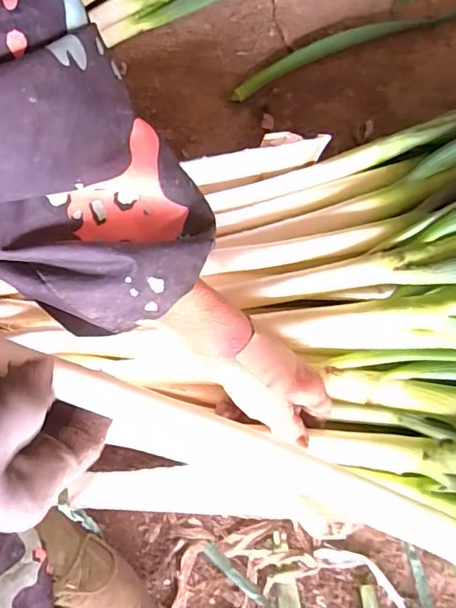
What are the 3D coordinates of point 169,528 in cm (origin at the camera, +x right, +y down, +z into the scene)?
(-7.2, 23.5, 51.3)

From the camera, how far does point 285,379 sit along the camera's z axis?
0.349 m

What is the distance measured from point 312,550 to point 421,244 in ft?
1.089

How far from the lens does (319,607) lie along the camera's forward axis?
1.761 ft

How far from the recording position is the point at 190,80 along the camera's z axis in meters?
0.620

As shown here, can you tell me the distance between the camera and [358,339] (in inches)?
16.48

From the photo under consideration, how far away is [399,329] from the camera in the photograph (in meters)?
0.414

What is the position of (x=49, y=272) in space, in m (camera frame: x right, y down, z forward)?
(-0.100, -0.017, 0.245)

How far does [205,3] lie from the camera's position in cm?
62.9

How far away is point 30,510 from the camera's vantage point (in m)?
0.214

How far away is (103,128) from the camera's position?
224mm

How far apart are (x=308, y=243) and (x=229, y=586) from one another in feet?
1.181

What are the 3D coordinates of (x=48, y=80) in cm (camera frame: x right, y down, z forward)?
(-8.1, -9.8, 19.5)

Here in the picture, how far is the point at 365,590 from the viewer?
547 mm
